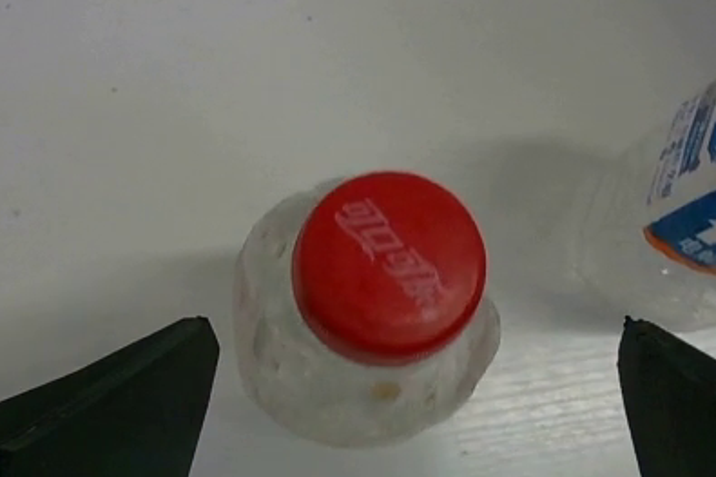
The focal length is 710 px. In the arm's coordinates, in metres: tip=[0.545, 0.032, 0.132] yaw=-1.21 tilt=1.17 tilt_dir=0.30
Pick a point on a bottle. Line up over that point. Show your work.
Bottle: pixel (365, 314)
Spot straight below the gripper: (409, 339)
Error right in the image ≈ -0.011 m
Error up in the image ≈ -0.004 m
Image right, in the arm's axes = (cos(yaw), sin(yaw)) = (cos(-1.21), sin(-1.21)) = (0.353, -0.936)
Image up, in the arm's axes = (-sin(yaw), cos(yaw)) = (0.936, 0.353)
Move = error right * image right + error up * image up = -0.011 * (0.353, -0.936) + (-0.004) * (0.936, 0.353) = (-0.008, 0.009) m
New position = tip + move = (0.545, 0.032) + (-0.008, 0.009) = (0.537, 0.041) m
Distance to move = sqrt((-0.008)^2 + 0.009^2) = 0.012 m
Lined up already (within 0.02 m)? 0.012 < 0.02, so yes
